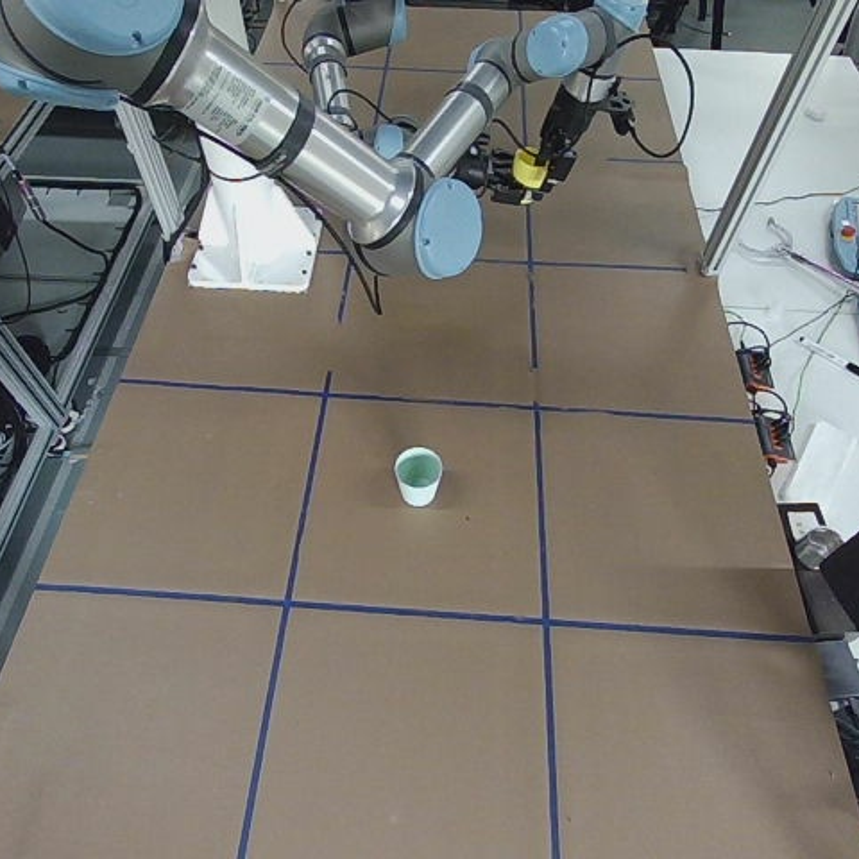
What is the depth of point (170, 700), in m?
0.940
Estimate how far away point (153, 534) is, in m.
1.088
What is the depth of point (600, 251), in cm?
149.3
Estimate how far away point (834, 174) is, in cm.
182.8
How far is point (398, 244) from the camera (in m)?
0.791
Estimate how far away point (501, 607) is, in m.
1.021
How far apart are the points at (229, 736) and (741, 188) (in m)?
1.291
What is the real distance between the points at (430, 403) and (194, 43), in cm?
75.7
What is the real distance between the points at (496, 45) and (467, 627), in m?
0.898
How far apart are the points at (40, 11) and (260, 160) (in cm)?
22.2
